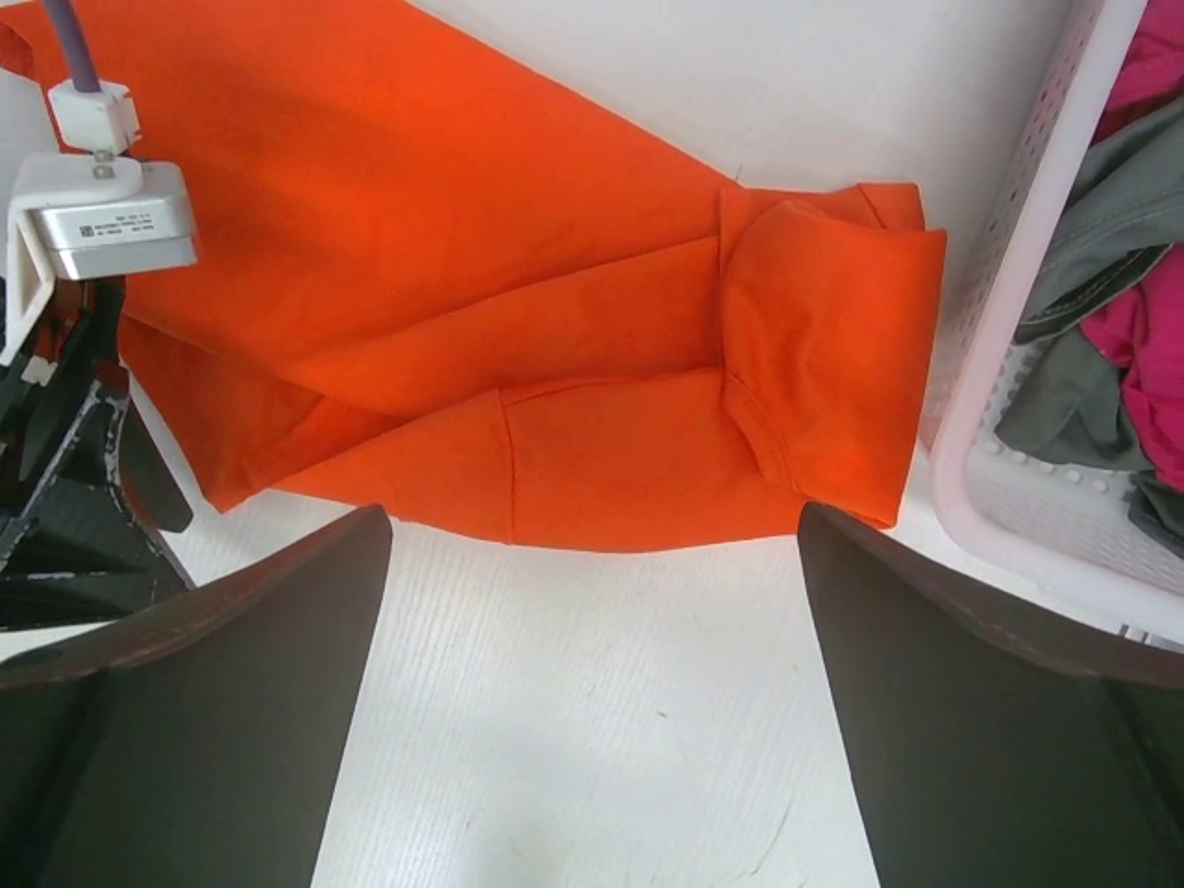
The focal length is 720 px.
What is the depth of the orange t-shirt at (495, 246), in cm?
34.3
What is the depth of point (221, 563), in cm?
37.4
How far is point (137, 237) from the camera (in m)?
0.216
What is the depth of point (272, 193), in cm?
34.6
